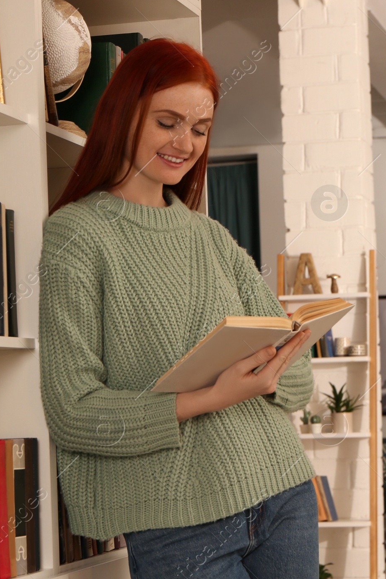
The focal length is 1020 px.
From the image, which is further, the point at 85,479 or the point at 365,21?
the point at 365,21

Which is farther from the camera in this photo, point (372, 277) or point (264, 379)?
point (372, 277)

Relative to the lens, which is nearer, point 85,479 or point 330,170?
point 85,479

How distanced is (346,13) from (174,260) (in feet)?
10.4

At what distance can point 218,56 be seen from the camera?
19.8 feet

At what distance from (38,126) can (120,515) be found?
0.62m

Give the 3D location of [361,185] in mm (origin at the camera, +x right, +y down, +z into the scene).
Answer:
(732, -448, 4422)

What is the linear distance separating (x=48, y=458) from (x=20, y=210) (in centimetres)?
39

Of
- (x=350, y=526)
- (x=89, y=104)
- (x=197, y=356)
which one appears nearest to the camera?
(x=197, y=356)

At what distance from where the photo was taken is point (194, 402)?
4.72ft

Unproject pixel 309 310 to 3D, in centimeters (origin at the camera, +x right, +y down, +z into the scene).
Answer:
(17, 3, 148)

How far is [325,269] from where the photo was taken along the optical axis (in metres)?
4.43

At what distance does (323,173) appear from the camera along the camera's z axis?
444cm

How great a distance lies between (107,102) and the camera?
162cm

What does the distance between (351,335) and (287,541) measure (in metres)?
2.98

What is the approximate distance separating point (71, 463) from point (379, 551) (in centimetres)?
315

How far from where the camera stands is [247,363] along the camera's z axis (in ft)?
4.62

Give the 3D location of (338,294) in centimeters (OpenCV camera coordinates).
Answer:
(62, 2, 432)

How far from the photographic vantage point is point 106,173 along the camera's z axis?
1.62 m

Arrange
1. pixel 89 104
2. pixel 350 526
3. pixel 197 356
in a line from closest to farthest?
1. pixel 197 356
2. pixel 89 104
3. pixel 350 526

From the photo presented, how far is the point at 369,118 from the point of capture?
183 inches

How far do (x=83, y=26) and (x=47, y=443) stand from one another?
79cm

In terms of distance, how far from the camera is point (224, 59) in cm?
608
